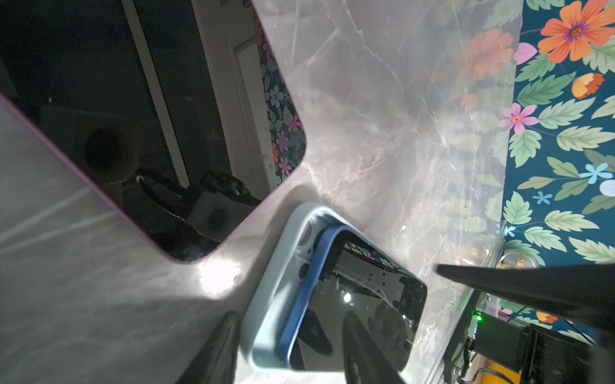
**Tell me the distance from the viewpoint to point <368, 12>.**
134mm

**How much distance separates the camera from point <489, 140>?**
378mm

**What's the z-distance of point <496, 342> from the camera?**
345mm

**how much deeper in the frame is point <379, 239> than the phone case at <279, 293>**
71mm

**Is point <557, 92> further back in the scene than point <385, 10>? Write 1 for yes and 0 for no.**
1

**Find out if point <49, 320> is farther than 100mm from the camera
Write 1 for yes and 0 for no.**
0

